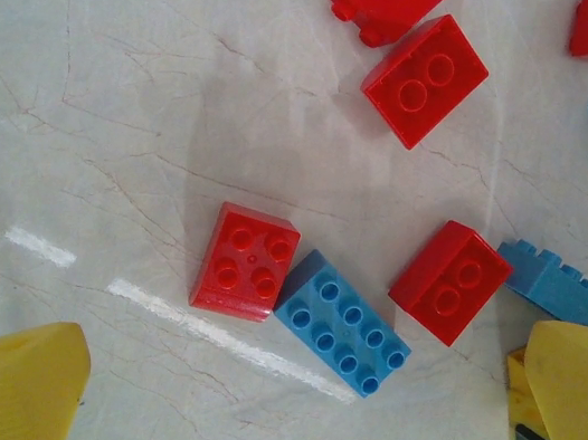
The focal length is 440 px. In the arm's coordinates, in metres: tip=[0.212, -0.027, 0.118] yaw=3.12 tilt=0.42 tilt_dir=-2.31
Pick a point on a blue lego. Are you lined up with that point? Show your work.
Blue lego: at (343, 323)
Where the gripper would land: (245, 243)
Error right in the picture: about 0.043 m
Error up in the picture: about -0.041 m
Picture right, in the arm's axes = (cos(yaw), sin(yaw)) = (cos(3.12), sin(3.12)) = (-1.000, 0.022)
Picture up, in the arm's axes = (-sin(yaw), cos(yaw)) = (-0.022, -1.000)
Move = error right * picture right + error up * picture up = 0.043 * (-1.000, 0.022) + (-0.041) * (-0.022, -1.000) = (-0.042, 0.042) m
Goal = tip + move = (0.212, -0.027) + (-0.042, 0.042) = (0.170, 0.015) m
Distance to move = sqrt((-0.042)^2 + 0.042^2) = 0.059 m
Lined up (within 0.02 m)? 0.059 >= 0.02, so no
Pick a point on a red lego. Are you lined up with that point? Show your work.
Red lego: at (245, 261)
Where the gripper would land: (245, 243)
Error right in the picture: about 0.000 m
Error up in the picture: about -0.009 m
Picture right, in the arm's axes = (cos(yaw), sin(yaw)) = (cos(3.12), sin(3.12)) = (-1.000, 0.022)
Picture up, in the arm's axes = (-sin(yaw), cos(yaw)) = (-0.022, -1.000)
Move = error right * picture right + error up * picture up = 0.000 * (-1.000, 0.022) + (-0.009) * (-0.022, -1.000) = (0.000, 0.009) m
Goal = tip + move = (0.212, -0.027) + (0.000, 0.009) = (0.212, -0.018) m
Distance to move = sqrt(0.000^2 + 0.009^2) = 0.009 m
Lined up (within 0.02 m)? 0.009 < 0.02, so yes
